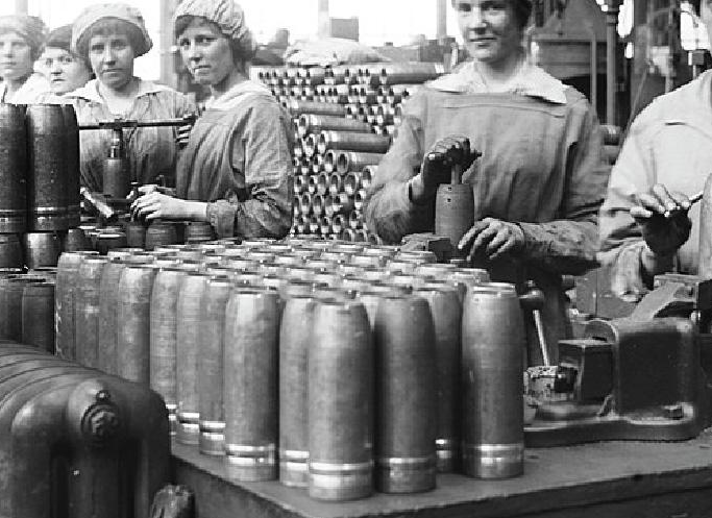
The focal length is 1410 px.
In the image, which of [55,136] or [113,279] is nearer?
[113,279]

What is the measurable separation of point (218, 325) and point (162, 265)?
0.36m

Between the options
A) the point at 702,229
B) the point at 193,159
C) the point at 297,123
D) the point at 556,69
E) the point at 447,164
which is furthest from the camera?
the point at 556,69

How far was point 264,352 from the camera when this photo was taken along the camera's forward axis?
213cm

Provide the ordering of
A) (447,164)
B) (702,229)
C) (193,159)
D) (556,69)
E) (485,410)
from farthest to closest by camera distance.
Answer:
1. (556,69)
2. (193,159)
3. (447,164)
4. (702,229)
5. (485,410)

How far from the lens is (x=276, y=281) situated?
2.38 metres

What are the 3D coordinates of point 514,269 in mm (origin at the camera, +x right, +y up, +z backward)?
(406, -27, -3604)

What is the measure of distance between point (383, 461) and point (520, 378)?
10.0 inches

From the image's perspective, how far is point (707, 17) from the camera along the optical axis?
2.88 m

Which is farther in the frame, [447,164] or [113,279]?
[447,164]

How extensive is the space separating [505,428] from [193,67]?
2.93 meters

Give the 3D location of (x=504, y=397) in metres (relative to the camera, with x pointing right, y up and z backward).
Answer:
(0.22, -0.21, -2.10)

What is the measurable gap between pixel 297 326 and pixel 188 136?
294 centimetres

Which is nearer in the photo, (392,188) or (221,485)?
(221,485)

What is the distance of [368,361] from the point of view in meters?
2.01

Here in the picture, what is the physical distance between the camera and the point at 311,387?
2014 mm

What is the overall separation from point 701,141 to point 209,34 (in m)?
2.24

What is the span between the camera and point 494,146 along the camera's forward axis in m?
3.71

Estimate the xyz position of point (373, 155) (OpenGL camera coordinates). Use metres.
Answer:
(0.09, 0.51, -6.96)

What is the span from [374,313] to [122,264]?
77 centimetres

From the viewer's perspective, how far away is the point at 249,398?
2.13m

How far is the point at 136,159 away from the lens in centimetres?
509

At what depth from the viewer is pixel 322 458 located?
200 cm
